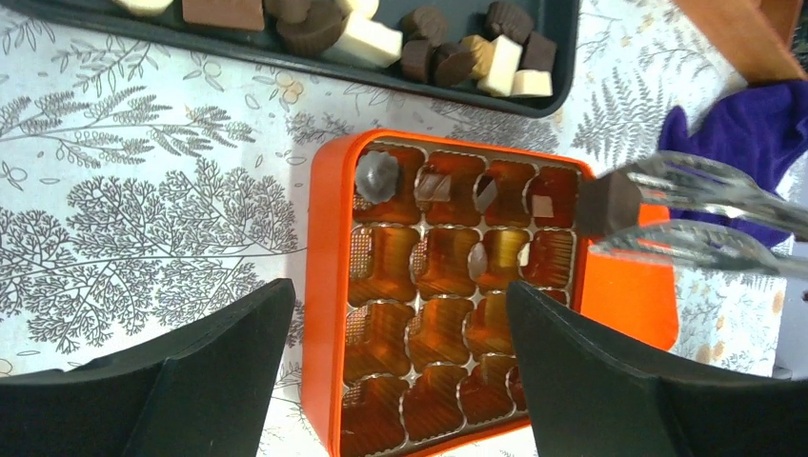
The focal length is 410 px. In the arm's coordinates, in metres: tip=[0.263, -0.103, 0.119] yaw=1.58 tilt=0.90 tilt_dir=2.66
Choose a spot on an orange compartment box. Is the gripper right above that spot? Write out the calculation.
Orange compartment box: at (385, 387)
Going straight down, the gripper lands at: (338, 259)
Error right in the picture ≈ 0.037 m
Error up in the picture ≈ -0.084 m
Picture right, in the arm's axes = (cos(yaw), sin(yaw)) = (cos(1.58), sin(1.58)) = (-0.009, 1.000)
Picture up, in the arm's axes = (-sin(yaw), cos(yaw)) = (-1.000, -0.009)
Move = error right * picture right + error up * picture up = 0.037 * (-0.009, 1.000) + (-0.084) * (-1.000, -0.009) = (0.084, 0.038) m
Goal = tip + move = (0.263, -0.103) + (0.084, 0.038) = (0.347, -0.065) m
Distance to move = sqrt(0.084^2 + 0.038^2) = 0.092 m
Lined up (within 0.02 m)? 0.092 >= 0.02, so no
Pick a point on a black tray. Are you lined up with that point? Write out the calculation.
Black tray: at (214, 38)
Going straight down, the gripper lands at: (338, 259)
Error right in the picture ≈ -0.047 m
Error up in the picture ≈ 0.111 m
Picture right, in the arm's axes = (cos(yaw), sin(yaw)) = (cos(1.58), sin(1.58)) = (-0.009, 1.000)
Picture up, in the arm's axes = (-sin(yaw), cos(yaw)) = (-1.000, -0.009)
Move = error right * picture right + error up * picture up = -0.047 * (-0.009, 1.000) + 0.111 * (-1.000, -0.009) = (-0.111, -0.048) m
Goal = tip + move = (0.263, -0.103) + (-0.111, -0.048) = (0.152, -0.151) m
Distance to move = sqrt((-0.111)^2 + (-0.048)^2) = 0.121 m
Lined up (within 0.02 m)? 0.121 >= 0.02, so no
